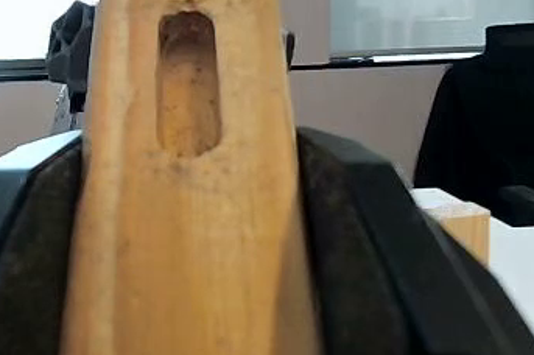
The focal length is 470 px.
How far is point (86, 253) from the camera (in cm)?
7.7
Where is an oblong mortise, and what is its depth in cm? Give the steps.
Position in the image: (190, 130)
Edges: (158, 84), (218, 84)
Size in pixels = 218 - 158 = 60 px
True size ~ 1.2 cm
Distance from the camera = focal length * true size / size in pixels = 470 * 1.2 / 60 = 9.4 cm
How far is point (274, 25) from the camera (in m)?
0.098
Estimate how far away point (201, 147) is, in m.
0.089
